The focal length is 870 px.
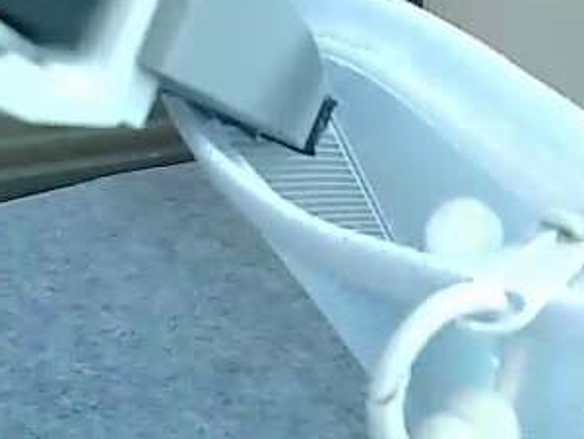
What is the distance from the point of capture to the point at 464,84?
0.136m

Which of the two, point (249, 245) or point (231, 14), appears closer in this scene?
point (231, 14)

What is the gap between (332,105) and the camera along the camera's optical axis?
16.8 centimetres

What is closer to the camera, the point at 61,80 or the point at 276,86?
the point at 61,80

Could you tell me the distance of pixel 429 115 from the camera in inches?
5.63

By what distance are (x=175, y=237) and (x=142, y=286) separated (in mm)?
54

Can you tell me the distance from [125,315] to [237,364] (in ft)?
0.240

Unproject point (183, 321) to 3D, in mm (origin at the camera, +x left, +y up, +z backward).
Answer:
(50, -48, -419)

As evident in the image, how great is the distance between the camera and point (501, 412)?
0.115 m

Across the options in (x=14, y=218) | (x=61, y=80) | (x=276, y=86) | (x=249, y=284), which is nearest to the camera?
(x=61, y=80)

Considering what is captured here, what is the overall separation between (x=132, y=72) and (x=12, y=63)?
0.063 ft

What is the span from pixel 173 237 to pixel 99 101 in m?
0.387

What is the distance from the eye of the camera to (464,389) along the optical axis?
0.116 meters

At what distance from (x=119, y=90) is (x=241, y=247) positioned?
1.202ft

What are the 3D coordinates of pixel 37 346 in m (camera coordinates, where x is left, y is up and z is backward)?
(0.111, -0.057, -0.409)

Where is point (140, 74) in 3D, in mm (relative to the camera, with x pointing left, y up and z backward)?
(19, 18, -121)

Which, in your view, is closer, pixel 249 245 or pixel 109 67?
pixel 109 67

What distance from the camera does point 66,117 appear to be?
0.366ft

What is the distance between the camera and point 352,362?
377 millimetres

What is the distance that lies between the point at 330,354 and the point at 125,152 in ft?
1.241

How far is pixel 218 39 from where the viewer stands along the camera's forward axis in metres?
0.128

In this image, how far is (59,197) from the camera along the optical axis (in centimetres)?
56.8

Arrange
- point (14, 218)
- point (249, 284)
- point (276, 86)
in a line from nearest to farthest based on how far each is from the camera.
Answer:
point (276, 86), point (249, 284), point (14, 218)
